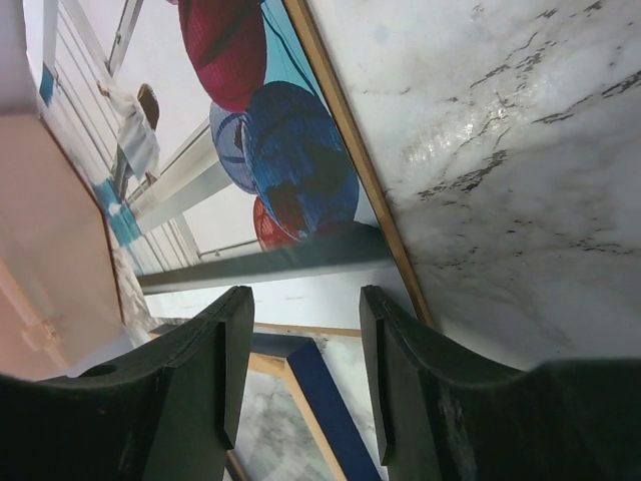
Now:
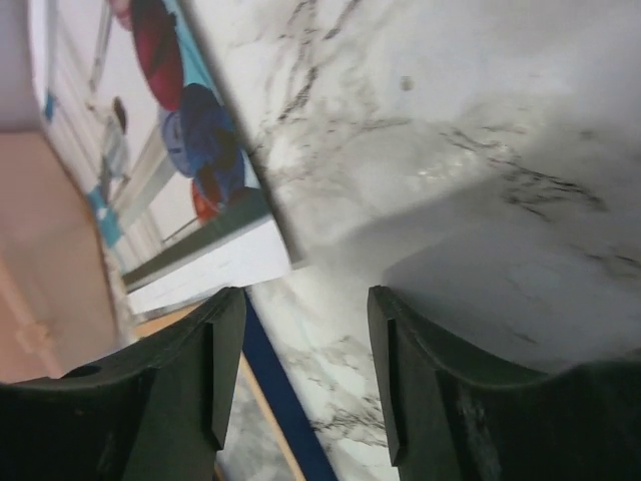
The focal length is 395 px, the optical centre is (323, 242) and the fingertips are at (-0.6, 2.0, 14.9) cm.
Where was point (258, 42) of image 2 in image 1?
[405, 96]
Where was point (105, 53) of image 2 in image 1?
[132, 31]
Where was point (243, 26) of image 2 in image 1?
[381, 72]
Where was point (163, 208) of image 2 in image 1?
[206, 220]
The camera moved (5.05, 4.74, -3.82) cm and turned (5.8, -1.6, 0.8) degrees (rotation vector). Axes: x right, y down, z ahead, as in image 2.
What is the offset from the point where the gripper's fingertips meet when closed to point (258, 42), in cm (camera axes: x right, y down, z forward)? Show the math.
Same point in image 1: (405, 96)
Lens distortion: small
With the camera's turn undone = (405, 96) rotated by (-5.8, 1.6, -0.8) degrees = (412, 138)
Disparity in x = 412 - 258 = 154 px
Pixels from centre = 412 - 323 = 89 px
Depth = (focal length * move right - pixels from centre * move ahead) / disparity = (395 * 5.05 - 89 * (-3.82)) / 154 = (1994.75 - (-339.98)) / 154 = 2334.73 / 154 = 15.2 cm
Right of the camera = (x - centre x) * depth / focal length = (258 - 323) * 15.2 / 395 = -2.5 cm
Down from the camera = (y - centre y) * depth / focal length = (42 - 242) * 15.2 / 395 = -7.7 cm
From the fingertips = (right, down, depth) - fingertips = (-2.5, -7.7, 15.2) - (-0.6, 2.0, 14.9) = (-1.9, -9.7, 0.3) cm
Between the fingers? no
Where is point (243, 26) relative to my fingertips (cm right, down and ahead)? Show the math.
Same point in image 1: (381, 72)
Lens distortion: small
With the camera's turn undone = (381, 72) rotated by (-5.8, 1.6, -0.8) degrees = (388, 116)
Disparity in x = 388 - 243 = 145 px
Pixels from centre = 388 - 323 = 65 px
Depth = (focal length * move right - pixels from centre * move ahead) / disparity = (395 * 5.05 - 65 * (-3.82)) / 145 = (1994.75 - (-248.3)) / 145 = 2243.05 / 145 = 15.5 cm
Right of the camera = (x - centre x) * depth / focal length = (243 - 323) * 15.5 / 395 = -3.1 cm
Down from the camera = (y - centre y) * depth / focal length = (26 - 242) * 15.5 / 395 = -8.5 cm
From the fingertips = (right, down, depth) - fingertips = (-3.1, -8.5, 15.5) - (-0.6, 2.0, 14.9) = (-2.5, -10.5, 0.6) cm
Between the fingers? no
